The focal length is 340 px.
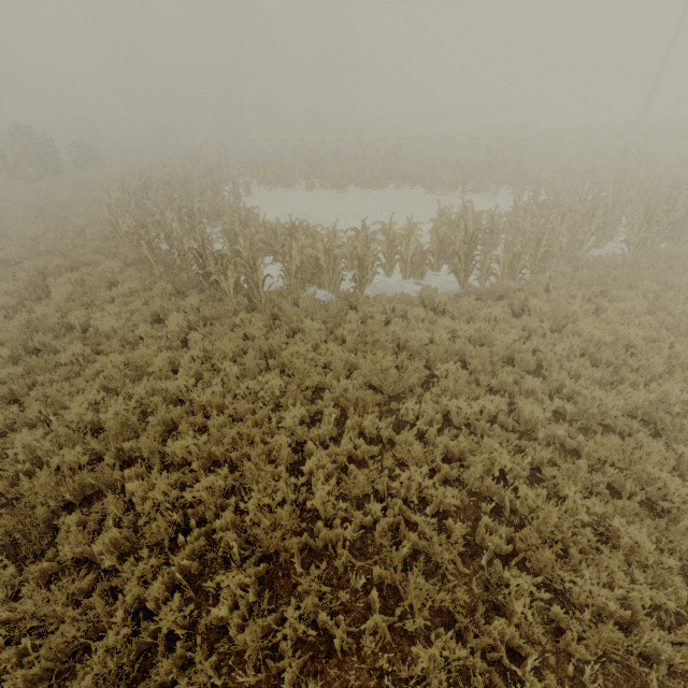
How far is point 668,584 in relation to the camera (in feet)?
13.1

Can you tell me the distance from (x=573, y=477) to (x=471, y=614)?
216cm

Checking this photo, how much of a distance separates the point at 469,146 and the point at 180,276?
1183 inches

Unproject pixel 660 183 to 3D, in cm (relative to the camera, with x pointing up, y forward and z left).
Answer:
(631, 1350, -1242)

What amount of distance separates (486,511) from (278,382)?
401cm

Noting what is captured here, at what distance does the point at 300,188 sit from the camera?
23.9 meters

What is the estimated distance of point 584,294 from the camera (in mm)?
9039

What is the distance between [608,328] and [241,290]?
29.7 feet

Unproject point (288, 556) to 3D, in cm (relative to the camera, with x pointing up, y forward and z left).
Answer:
(-278, 451, 73)

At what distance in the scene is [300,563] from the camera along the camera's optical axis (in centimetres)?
450

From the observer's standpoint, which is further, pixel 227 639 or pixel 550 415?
pixel 550 415

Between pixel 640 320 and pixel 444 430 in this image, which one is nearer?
pixel 444 430

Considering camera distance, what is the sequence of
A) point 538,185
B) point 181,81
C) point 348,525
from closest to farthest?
point 348,525 → point 538,185 → point 181,81

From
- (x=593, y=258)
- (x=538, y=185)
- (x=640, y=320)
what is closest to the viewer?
(x=640, y=320)

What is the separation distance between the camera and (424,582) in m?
3.80

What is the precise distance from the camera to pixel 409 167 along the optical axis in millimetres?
24359

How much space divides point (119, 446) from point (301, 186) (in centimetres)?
2225

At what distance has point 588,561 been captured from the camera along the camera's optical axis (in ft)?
13.6

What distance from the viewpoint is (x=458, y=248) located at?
33.7 feet

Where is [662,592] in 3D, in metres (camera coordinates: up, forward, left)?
(-2.67, 3.69, -3.42)

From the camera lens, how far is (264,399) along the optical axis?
664cm

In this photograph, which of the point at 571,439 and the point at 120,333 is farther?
the point at 120,333
